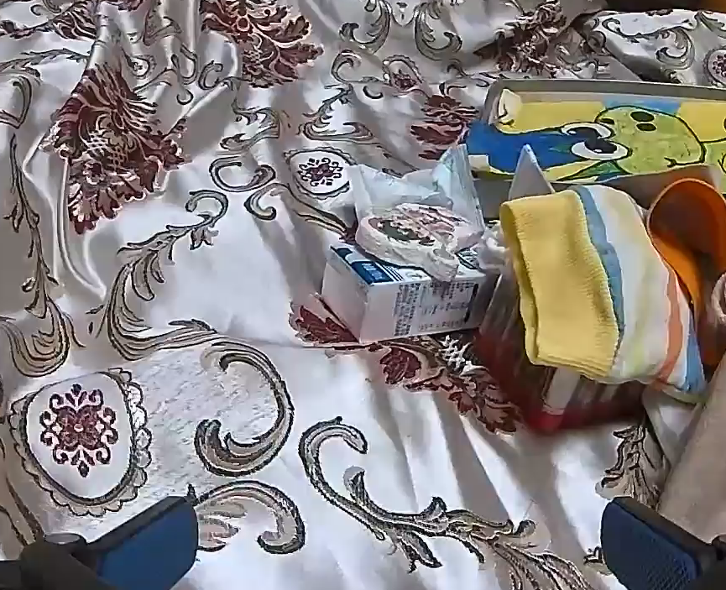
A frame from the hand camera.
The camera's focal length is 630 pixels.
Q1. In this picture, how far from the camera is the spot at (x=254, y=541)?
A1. 8.8 in

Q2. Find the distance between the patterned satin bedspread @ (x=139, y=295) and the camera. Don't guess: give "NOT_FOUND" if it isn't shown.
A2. 13.3 in

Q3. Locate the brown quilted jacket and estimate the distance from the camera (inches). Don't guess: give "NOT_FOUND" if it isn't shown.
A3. NOT_FOUND

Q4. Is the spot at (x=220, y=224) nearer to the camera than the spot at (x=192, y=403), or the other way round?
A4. the spot at (x=192, y=403)

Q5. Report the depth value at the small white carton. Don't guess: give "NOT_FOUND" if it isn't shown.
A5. 13.7 in

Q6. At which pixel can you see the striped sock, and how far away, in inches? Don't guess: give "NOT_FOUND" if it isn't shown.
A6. (x=600, y=296), 10.8 in

